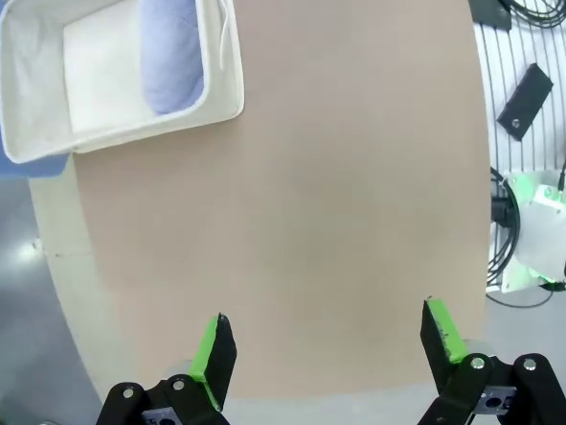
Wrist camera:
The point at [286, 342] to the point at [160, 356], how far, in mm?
219
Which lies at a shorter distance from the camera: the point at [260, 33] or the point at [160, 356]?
point at [260, 33]
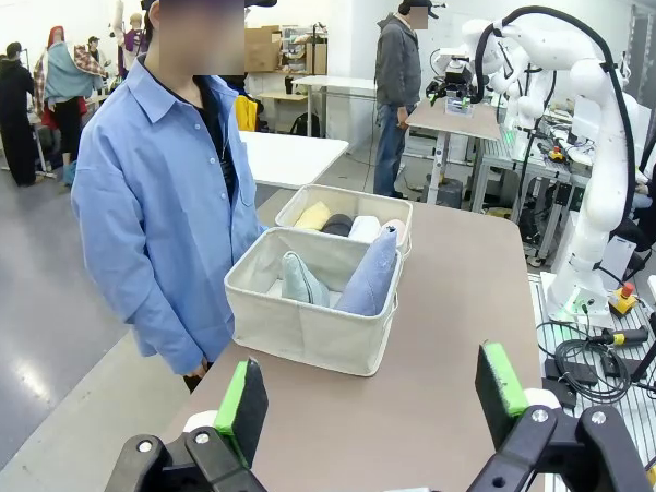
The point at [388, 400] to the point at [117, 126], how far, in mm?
673
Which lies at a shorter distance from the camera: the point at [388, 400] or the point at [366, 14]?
point at [388, 400]
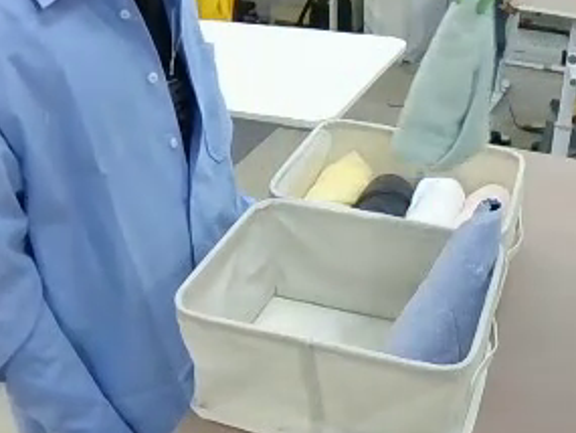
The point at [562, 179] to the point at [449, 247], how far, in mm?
541
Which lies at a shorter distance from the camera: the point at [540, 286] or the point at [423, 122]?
point at [423, 122]
